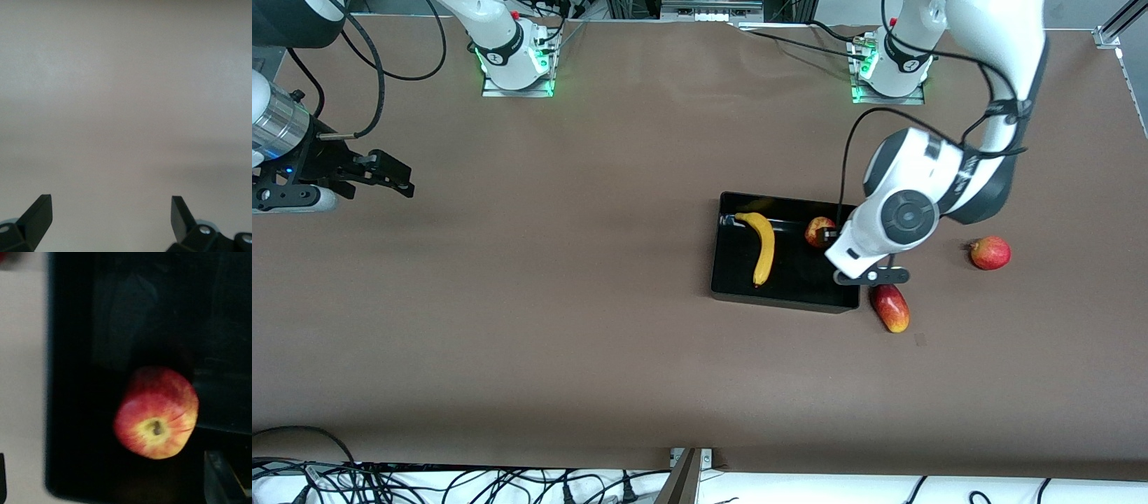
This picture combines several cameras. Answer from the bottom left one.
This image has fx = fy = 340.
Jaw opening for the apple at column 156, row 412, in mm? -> about 59 mm
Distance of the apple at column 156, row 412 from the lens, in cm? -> about 25.5 cm
